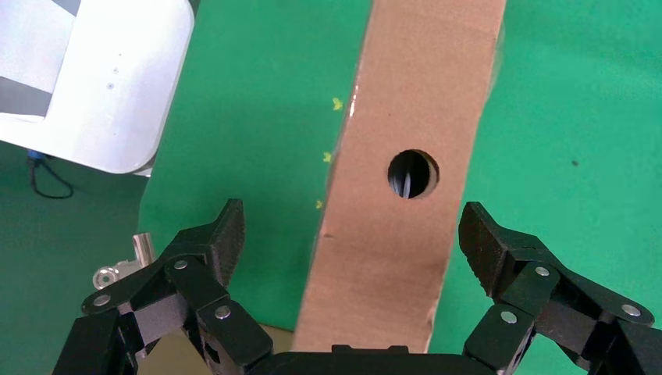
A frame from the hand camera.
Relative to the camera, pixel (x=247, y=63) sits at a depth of 379 mm.
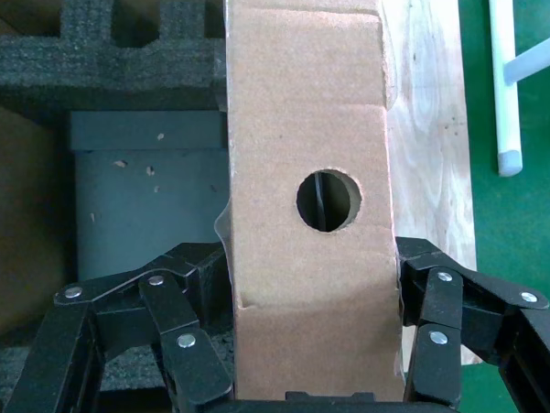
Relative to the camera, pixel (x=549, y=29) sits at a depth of 1050 mm.
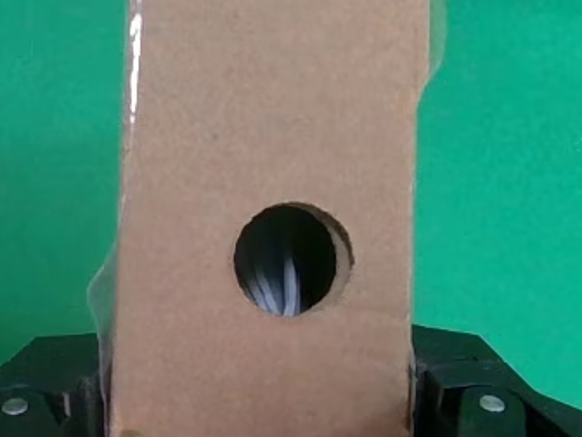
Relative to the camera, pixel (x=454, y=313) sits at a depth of 426 mm.
